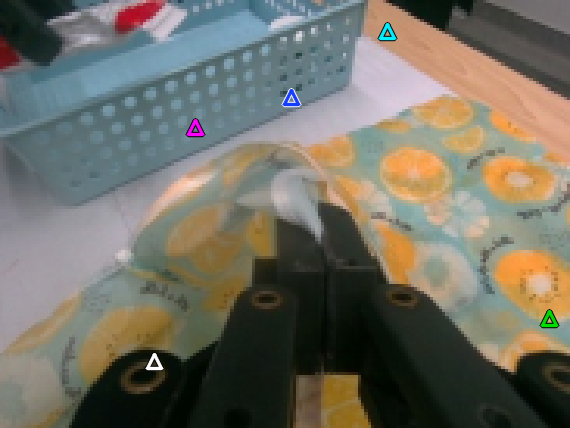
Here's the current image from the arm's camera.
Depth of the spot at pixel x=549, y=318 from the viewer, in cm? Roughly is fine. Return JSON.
{"result_cm": 22}
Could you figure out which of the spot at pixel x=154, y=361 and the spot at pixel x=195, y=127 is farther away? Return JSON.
{"result": "spot at pixel x=195, y=127"}
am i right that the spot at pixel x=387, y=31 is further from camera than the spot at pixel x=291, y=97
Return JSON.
{"result": true}
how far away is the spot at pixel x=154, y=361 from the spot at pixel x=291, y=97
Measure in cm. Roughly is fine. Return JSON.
{"result_cm": 30}
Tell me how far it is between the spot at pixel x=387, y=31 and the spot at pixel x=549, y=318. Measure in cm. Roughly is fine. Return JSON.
{"result_cm": 36}
